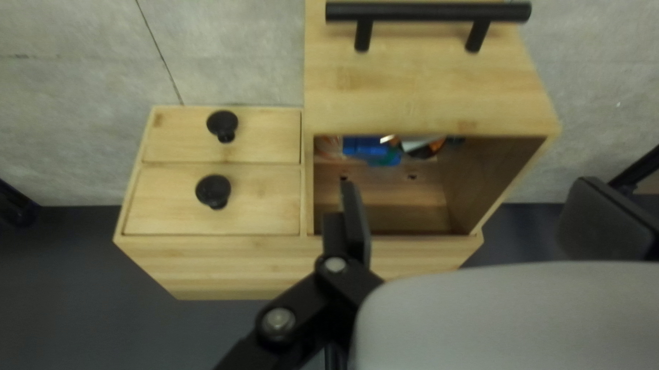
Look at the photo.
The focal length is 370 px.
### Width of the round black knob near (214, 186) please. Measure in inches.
1.2 in

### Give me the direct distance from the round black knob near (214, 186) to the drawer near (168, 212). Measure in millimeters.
52 mm

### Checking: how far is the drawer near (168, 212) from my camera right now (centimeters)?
34.0 cm

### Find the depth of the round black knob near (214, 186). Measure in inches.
13.0 in

